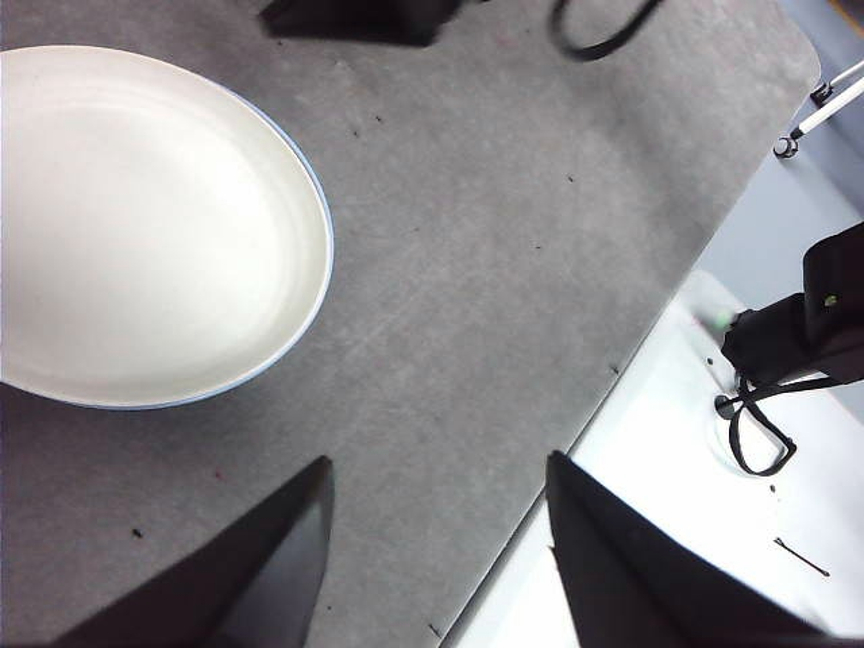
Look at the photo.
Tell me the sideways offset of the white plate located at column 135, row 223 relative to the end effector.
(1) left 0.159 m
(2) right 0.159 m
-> (1)
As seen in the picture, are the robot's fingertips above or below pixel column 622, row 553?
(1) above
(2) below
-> (1)
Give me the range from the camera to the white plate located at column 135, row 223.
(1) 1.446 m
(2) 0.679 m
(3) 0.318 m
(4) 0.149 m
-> (3)
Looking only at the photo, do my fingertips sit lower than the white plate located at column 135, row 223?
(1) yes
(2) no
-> (1)
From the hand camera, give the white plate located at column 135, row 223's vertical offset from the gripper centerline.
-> up 0.009 m
